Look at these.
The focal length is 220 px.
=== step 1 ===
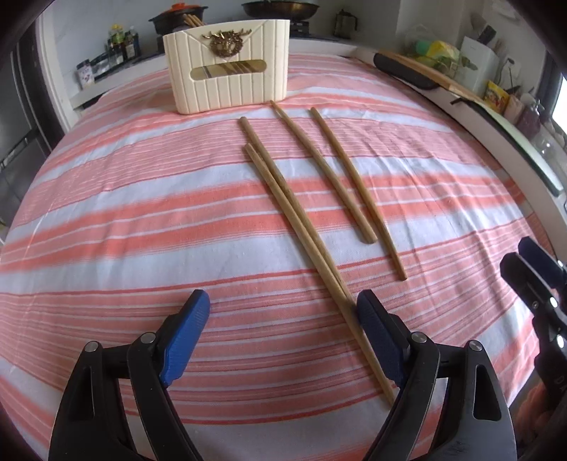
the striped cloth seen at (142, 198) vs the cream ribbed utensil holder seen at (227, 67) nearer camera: striped cloth
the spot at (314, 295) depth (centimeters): 12.2
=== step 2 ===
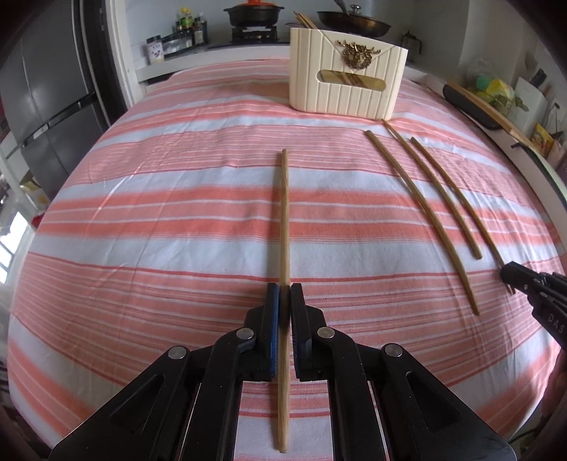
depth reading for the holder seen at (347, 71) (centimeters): 21.7
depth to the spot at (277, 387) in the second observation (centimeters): 9.4
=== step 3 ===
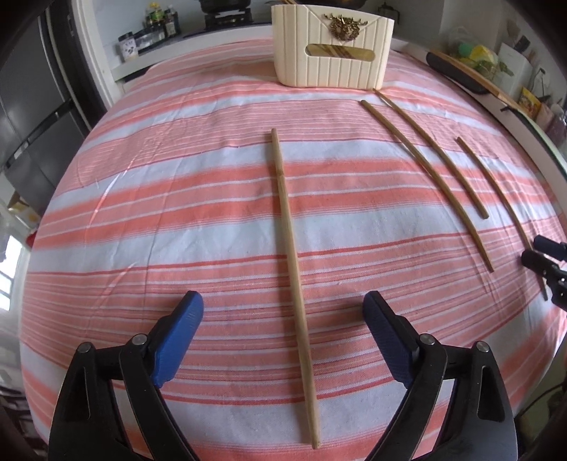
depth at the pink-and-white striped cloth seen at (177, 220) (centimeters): 14.4
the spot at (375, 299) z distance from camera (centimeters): 9.5
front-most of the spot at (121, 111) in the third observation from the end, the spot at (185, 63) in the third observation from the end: spot at (185, 63) in the third observation from the end
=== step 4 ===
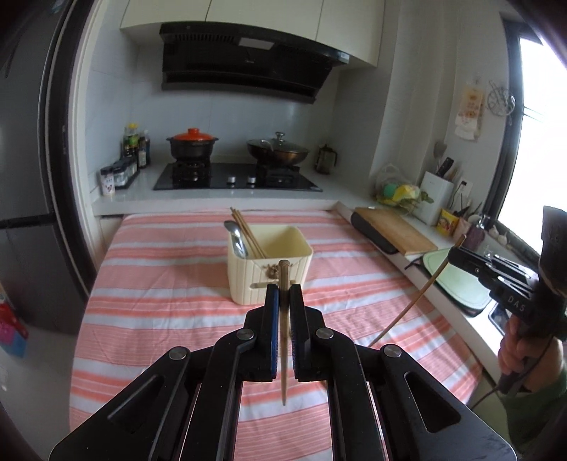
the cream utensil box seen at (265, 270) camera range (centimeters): 41.0
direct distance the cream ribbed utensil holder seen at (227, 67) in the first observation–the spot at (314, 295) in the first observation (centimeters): 27.4
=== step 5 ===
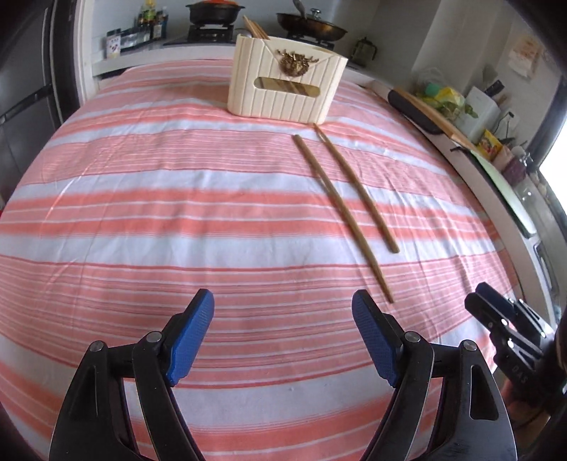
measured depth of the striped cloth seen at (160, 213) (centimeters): 16.6
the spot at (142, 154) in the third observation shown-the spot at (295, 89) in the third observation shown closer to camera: spot at (142, 154) in the third observation shown
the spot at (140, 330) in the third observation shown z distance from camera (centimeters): 10.3
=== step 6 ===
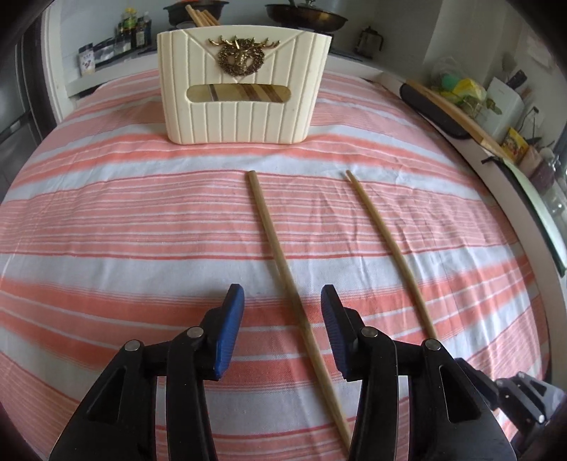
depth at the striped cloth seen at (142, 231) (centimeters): 13.9
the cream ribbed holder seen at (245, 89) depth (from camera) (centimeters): 16.5
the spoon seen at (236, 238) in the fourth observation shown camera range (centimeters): 46.8
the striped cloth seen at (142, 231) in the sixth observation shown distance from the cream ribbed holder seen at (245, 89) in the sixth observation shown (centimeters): 14.9
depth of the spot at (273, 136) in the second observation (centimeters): 22.7
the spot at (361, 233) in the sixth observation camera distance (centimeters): 16.7
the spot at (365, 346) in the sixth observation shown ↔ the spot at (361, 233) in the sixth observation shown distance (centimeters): 11.1
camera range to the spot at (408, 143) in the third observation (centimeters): 17.9
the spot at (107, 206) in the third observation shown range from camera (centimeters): 15.4
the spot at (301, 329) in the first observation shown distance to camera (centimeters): 11.1
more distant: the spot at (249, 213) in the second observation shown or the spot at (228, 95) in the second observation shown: spot at (228, 95) in the second observation shown
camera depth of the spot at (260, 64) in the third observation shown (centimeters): 31.0
